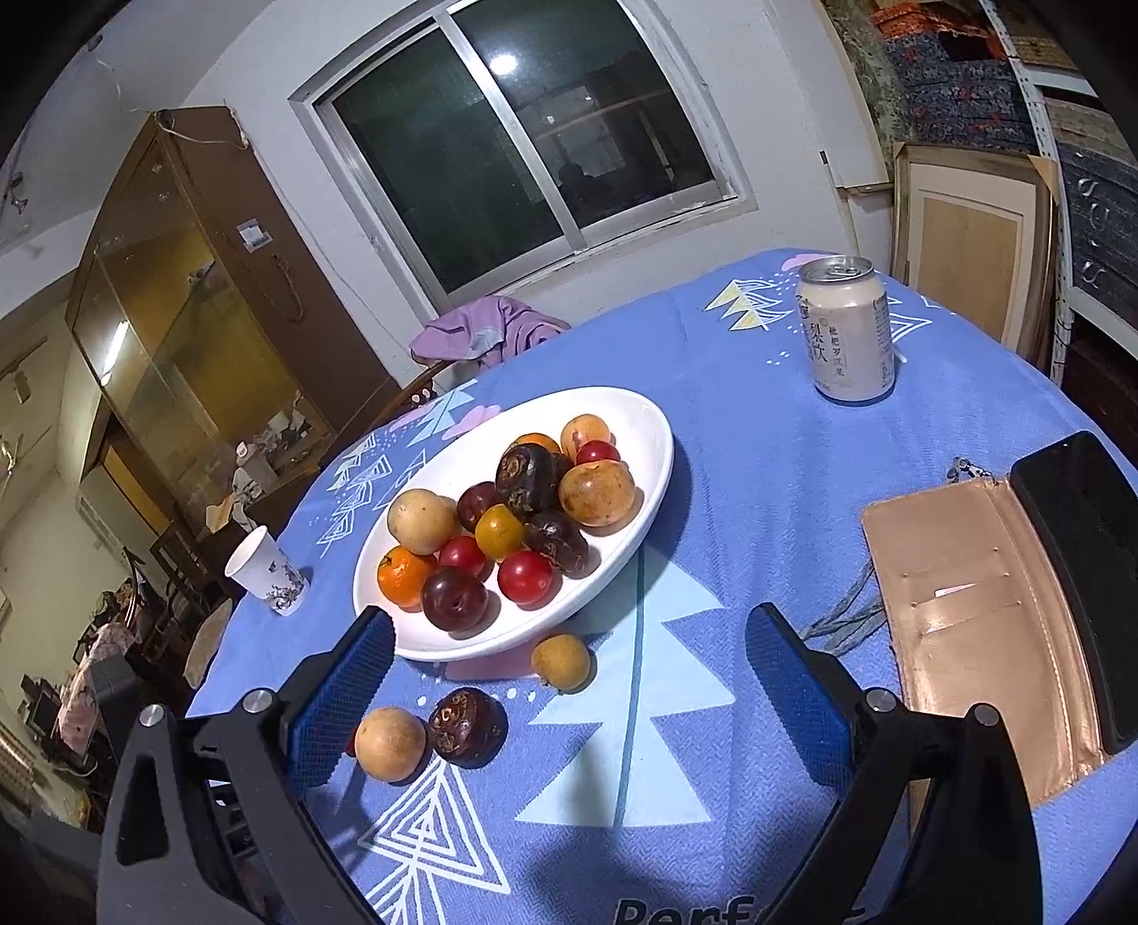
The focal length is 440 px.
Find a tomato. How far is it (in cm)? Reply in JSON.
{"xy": [523, 573], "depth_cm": 23.7}
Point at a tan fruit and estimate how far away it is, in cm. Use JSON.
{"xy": [389, 736], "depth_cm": 19.1}
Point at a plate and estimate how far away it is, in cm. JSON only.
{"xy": [641, 435], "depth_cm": 30.5}
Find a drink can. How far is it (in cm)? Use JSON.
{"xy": [843, 307], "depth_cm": 21.2}
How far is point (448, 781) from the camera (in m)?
0.19
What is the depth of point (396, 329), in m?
1.40
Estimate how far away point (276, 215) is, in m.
1.02
